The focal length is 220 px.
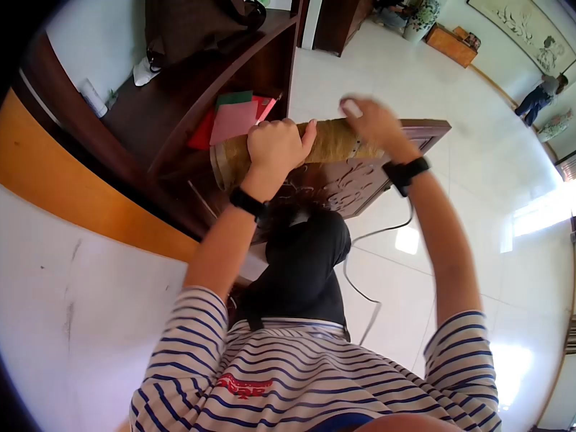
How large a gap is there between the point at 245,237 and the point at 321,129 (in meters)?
0.212

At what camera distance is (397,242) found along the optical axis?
962mm

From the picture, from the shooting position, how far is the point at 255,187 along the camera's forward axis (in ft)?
1.054

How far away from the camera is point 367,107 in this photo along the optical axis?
0.322 m

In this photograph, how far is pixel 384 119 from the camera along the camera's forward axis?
0.316 meters

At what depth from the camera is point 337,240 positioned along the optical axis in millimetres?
559

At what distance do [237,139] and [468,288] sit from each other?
408mm

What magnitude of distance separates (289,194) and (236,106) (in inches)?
19.37

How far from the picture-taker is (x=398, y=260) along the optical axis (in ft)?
3.216

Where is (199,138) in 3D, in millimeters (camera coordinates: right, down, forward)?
(-318, -275, 710)

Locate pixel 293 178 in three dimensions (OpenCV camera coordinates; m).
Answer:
(0.012, -0.086, 0.500)

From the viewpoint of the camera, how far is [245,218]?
1.035ft

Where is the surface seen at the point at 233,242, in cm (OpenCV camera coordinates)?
(-7.8, 3.6, 30.9)

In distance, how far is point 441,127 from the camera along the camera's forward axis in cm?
41.8

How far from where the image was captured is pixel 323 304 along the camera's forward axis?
0.506 m

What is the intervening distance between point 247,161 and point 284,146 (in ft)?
0.232
